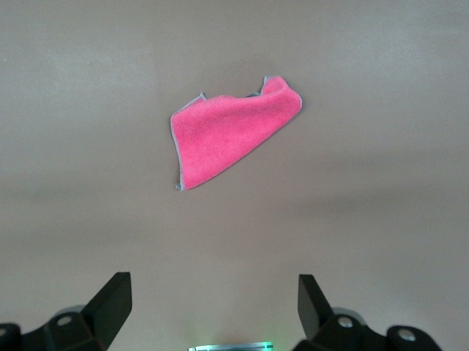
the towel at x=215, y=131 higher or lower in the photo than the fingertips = Higher.
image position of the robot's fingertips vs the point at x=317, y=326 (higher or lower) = Higher.
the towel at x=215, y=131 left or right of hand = Left.
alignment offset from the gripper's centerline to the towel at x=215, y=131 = Left by 0.023 m, up by 0.101 m.
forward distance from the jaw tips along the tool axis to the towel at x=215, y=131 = 0.372 m.
